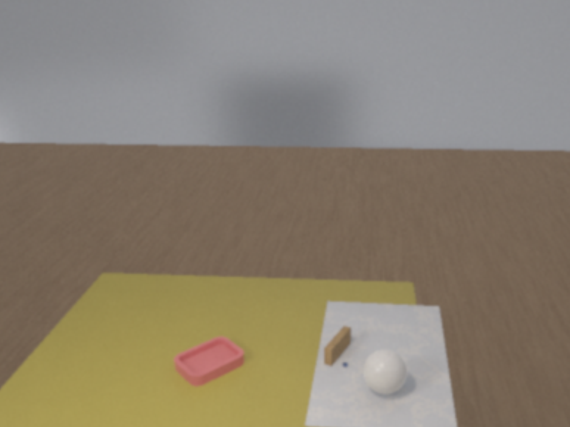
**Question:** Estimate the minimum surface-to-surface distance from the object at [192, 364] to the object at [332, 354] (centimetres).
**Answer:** 14.5 cm

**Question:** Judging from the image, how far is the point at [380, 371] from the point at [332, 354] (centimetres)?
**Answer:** 12.2 cm

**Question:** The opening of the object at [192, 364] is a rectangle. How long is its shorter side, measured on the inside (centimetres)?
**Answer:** 6.6 cm

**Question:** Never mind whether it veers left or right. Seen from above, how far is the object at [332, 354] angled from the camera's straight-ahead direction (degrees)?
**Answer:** 32°

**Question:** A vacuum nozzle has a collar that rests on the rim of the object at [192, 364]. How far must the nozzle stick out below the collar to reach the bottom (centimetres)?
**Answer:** 1.2 cm

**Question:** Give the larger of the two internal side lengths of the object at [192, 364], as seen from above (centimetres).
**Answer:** 9.3 cm

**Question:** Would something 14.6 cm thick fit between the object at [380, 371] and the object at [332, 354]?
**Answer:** no

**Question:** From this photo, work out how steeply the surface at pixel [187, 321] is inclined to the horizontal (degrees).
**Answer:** 0°

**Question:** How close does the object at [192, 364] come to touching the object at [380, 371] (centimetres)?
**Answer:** 22.1 cm

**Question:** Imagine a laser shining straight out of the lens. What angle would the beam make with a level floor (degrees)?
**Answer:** 22°

